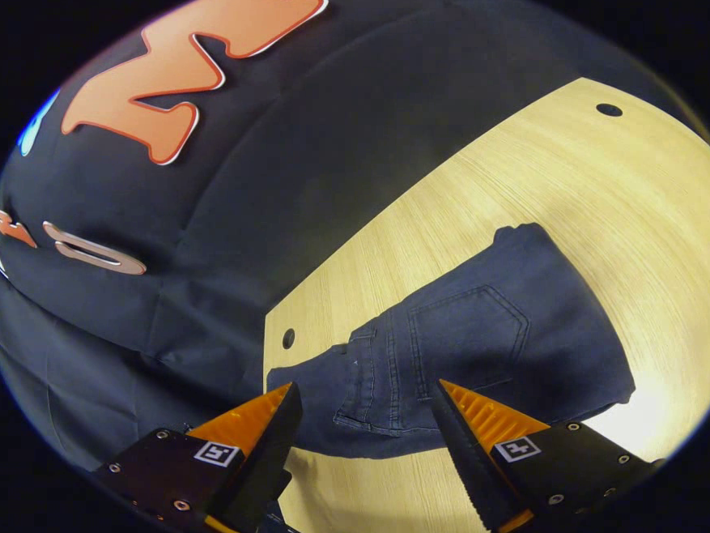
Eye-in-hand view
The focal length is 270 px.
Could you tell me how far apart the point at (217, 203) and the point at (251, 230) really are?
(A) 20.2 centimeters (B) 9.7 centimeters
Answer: B
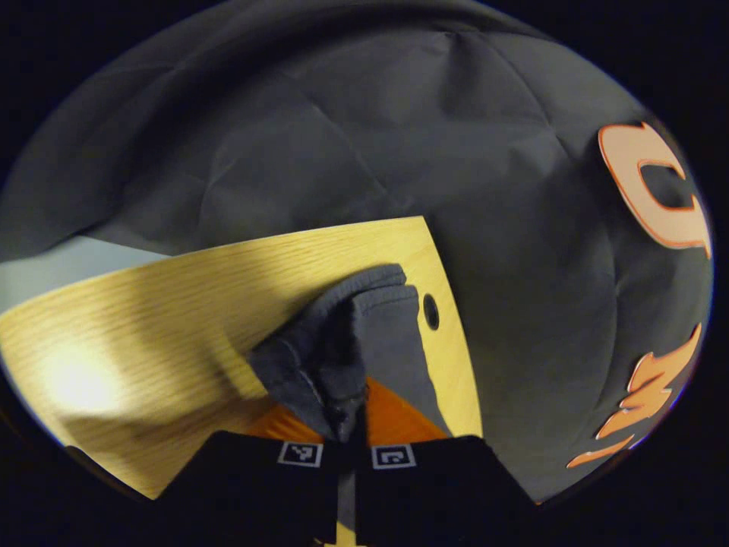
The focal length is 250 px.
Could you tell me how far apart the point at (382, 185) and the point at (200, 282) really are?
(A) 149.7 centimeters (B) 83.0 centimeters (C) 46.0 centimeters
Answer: C
